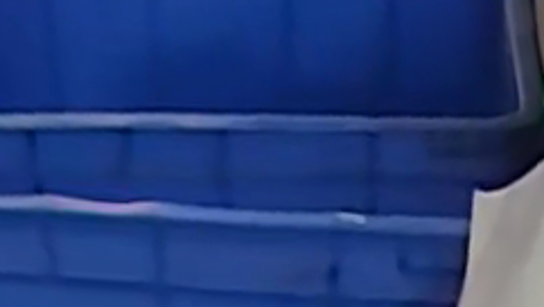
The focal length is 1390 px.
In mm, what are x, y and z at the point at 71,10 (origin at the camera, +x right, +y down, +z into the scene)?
(-199, -142, 1398)

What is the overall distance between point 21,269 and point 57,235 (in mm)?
38

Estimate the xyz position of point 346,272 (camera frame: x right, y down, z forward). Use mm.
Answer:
(44, 70, 822)

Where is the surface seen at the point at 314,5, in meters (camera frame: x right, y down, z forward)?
(0.043, -0.148, 1.399)

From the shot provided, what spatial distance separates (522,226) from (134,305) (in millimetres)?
250

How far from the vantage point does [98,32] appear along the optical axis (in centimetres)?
140.0

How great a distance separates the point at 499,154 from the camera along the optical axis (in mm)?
969

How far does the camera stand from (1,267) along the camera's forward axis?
0.864 m

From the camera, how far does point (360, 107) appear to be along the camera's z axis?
100.4cm

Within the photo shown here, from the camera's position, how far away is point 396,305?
82.4 cm

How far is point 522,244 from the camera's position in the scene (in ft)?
2.450

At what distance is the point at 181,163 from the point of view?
100.3 cm

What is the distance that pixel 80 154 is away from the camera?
1007mm

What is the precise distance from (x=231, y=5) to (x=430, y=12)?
0.201 m

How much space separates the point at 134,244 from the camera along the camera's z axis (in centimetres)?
83.8
